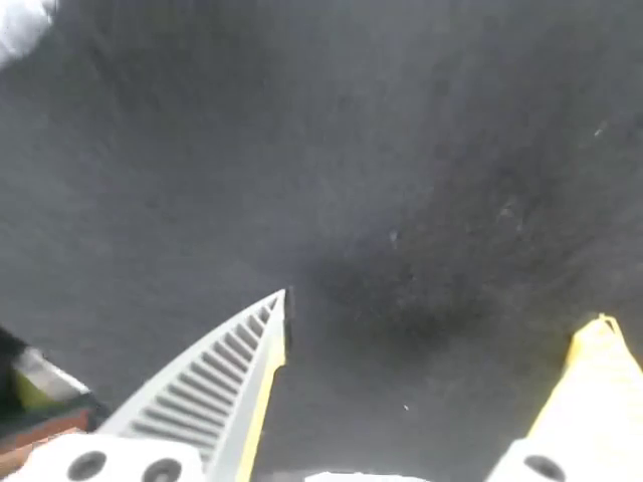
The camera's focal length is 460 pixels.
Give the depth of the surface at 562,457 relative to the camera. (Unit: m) 0.070 m
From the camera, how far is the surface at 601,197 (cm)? 12.4 cm
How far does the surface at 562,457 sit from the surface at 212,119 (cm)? 10.4 cm
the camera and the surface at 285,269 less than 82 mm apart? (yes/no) no
